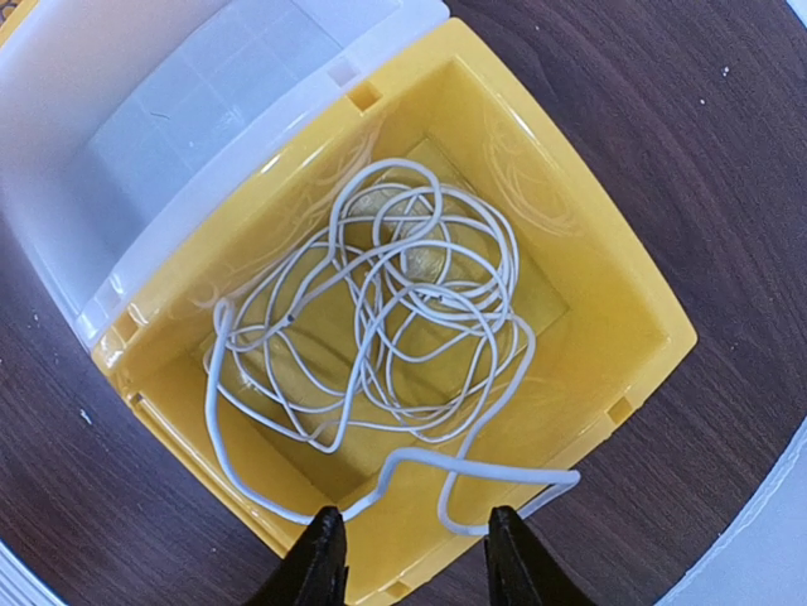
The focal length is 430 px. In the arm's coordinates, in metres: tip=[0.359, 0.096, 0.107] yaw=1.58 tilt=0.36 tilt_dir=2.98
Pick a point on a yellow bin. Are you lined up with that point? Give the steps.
Yellow bin: pixel (444, 106)
Where the gripper would land: (402, 415)
Gap right in the picture ≈ 0.014 m
Gap up in the picture ≈ 0.115 m
Picture right, in the arm's axes = (cos(yaw), sin(yaw)) = (cos(1.58), sin(1.58)) = (-0.009, 1.000)
Picture up, in the arm's axes = (-sin(yaw), cos(yaw)) = (-1.000, -0.009)
Move = gap right × picture right + gap up × picture up = 0.014 × (-0.009, 1.000) + 0.115 × (-1.000, -0.009) = (-0.115, 0.013) m
New position = tip + move = (0.359, 0.096) + (-0.115, 0.013) = (0.244, 0.109) m
Length of the move = √((-0.115)² + 0.013²) = 0.116 m
Lined up (within 0.02 m)? 0.116 ≥ 0.02, so no
